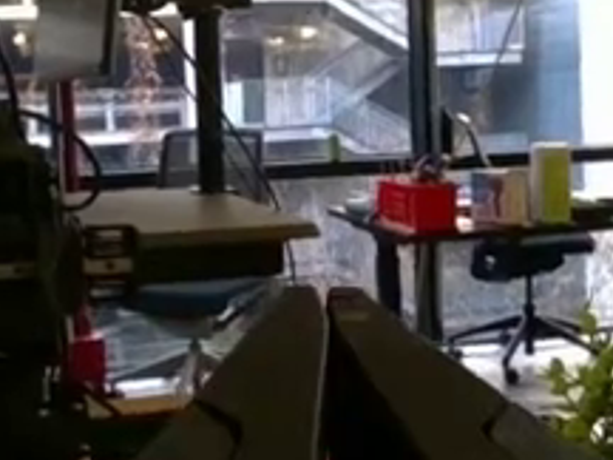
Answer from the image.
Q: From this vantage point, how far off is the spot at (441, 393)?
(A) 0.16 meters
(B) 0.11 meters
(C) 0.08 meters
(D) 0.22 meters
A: C
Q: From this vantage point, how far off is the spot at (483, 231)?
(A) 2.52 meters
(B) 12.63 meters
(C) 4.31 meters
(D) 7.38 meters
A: A
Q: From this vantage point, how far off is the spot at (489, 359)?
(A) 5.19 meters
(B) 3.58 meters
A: B
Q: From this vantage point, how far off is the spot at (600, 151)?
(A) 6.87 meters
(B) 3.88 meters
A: B
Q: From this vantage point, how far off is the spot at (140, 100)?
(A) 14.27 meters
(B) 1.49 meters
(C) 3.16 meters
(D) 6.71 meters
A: C
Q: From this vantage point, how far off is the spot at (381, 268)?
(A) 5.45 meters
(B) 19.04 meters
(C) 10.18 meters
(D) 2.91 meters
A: D
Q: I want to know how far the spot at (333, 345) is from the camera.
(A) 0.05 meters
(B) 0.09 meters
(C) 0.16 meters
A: B
